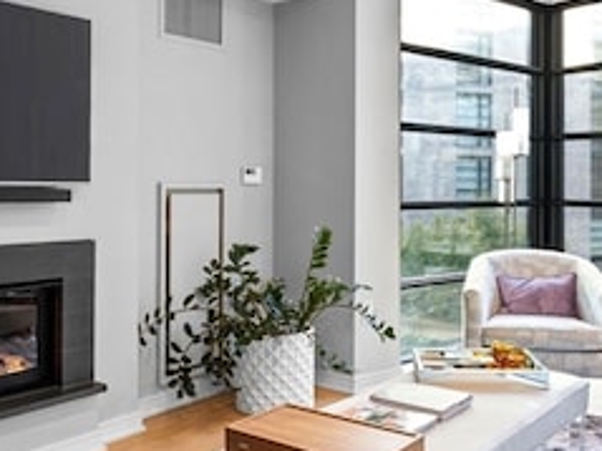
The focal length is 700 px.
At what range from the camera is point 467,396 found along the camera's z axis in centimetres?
256

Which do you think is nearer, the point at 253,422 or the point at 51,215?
the point at 253,422

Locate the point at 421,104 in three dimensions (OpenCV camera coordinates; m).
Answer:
(0.83, -0.83, 4.67)

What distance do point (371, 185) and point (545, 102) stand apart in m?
2.13

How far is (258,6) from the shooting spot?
429 centimetres

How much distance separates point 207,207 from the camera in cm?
406

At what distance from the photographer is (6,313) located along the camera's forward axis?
3.20 metres

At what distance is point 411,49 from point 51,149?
2443mm

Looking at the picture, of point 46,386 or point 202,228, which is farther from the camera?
point 202,228

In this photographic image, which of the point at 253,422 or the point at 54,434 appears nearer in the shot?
the point at 253,422

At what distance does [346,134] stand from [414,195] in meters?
0.86

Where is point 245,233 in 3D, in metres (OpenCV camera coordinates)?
(-0.32, 0.04, 4.27)

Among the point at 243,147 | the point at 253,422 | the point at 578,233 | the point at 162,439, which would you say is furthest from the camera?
the point at 578,233

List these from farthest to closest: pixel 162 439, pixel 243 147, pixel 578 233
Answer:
pixel 578 233 → pixel 243 147 → pixel 162 439

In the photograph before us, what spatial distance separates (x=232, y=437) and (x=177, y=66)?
7.74 ft

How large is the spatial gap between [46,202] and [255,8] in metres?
1.86

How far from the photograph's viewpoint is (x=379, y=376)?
429 centimetres

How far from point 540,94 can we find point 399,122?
176cm

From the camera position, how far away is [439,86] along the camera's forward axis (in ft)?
15.7

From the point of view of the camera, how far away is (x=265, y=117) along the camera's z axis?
4362 mm

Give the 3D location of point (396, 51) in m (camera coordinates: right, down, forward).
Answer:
(0.60, -1.08, 4.22)

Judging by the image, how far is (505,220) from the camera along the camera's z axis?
516cm

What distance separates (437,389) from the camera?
2.65 m
